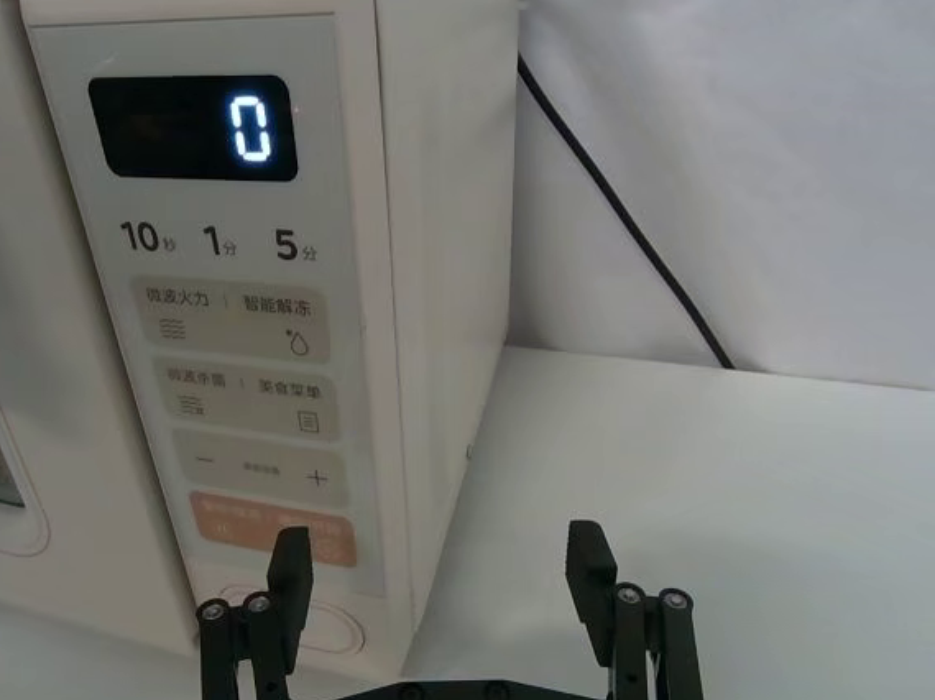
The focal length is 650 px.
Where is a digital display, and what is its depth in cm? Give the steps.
Pixel: (166, 127)
Opposite edges: (193, 78), (193, 178)
Size in the image = 178 − 78 = 100 px
True size ≈ 2.4 cm
Distance = focal length × true size / size in the image = 650 × 2.4 / 100 = 15.6 cm
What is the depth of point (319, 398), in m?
0.184
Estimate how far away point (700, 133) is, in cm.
37.8
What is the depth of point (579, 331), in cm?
47.5
